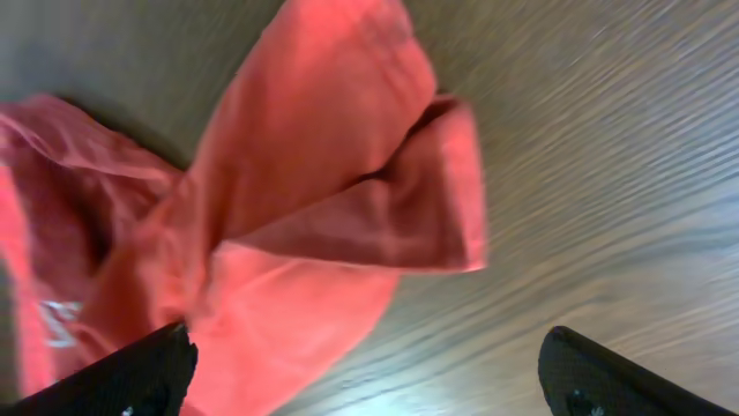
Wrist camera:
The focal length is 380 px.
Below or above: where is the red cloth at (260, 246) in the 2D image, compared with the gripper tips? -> above
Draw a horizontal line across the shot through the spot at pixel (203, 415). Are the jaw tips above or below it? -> above
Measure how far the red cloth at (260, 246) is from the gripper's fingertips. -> 8.7 centimeters
